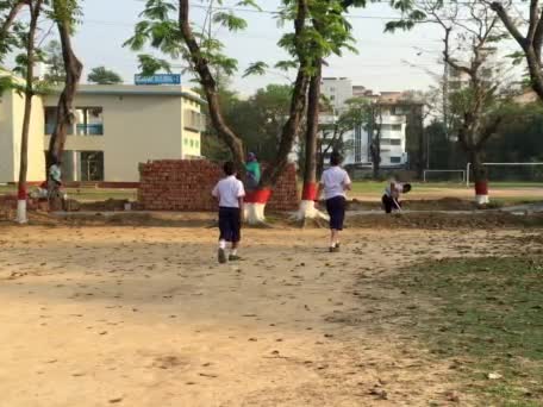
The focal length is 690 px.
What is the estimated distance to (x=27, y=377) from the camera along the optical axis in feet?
15.4

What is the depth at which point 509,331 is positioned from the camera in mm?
5810

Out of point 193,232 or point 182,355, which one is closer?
point 182,355

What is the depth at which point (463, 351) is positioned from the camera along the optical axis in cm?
517

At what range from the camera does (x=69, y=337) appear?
585cm

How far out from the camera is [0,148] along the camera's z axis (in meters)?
48.3

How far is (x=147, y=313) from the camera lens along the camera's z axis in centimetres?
681

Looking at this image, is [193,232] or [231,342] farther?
[193,232]

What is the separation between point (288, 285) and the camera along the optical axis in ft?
27.6

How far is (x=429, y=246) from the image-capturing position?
12722mm

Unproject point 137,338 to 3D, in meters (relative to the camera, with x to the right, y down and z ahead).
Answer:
(-1.13, 1.14, 5.79)

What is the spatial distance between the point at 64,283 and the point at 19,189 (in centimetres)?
948

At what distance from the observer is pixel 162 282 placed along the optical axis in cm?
877

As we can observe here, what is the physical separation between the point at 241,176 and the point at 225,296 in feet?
31.2

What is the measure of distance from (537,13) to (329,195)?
374 inches

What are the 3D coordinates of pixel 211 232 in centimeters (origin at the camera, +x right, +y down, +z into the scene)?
(-139, 67, 1587)

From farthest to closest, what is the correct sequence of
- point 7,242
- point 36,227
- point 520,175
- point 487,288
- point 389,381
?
point 520,175 → point 36,227 → point 7,242 → point 487,288 → point 389,381

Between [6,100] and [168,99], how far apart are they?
11142 millimetres

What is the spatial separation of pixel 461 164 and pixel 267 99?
23003mm

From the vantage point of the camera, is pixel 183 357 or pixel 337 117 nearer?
pixel 183 357

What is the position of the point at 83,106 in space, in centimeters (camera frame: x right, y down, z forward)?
(-1318, -682, 4828)

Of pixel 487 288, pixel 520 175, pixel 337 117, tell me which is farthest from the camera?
pixel 337 117

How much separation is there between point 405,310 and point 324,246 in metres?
5.95
